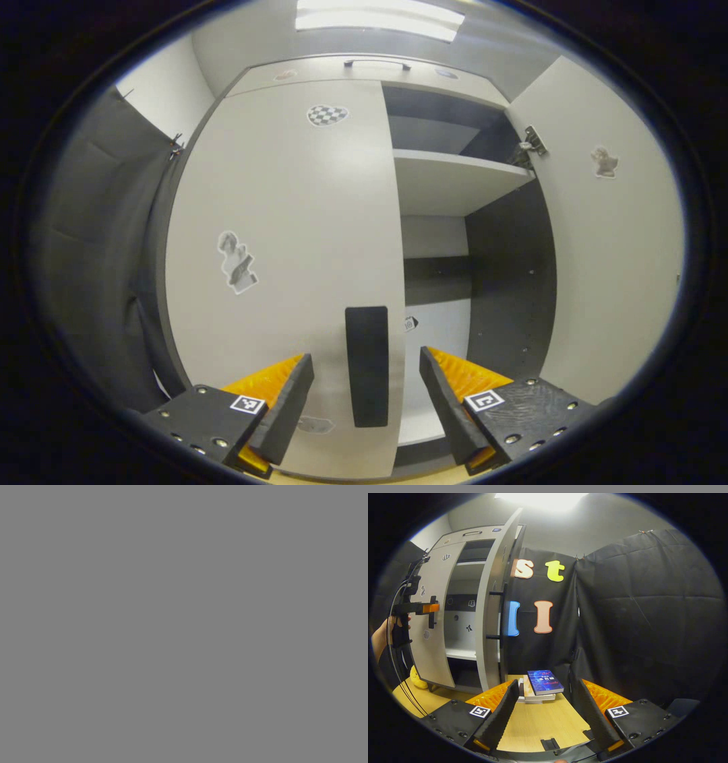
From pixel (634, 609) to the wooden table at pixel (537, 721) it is 0.888 m.
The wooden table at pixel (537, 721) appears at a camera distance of 0.457 m.
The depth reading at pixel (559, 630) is 1.154 m.
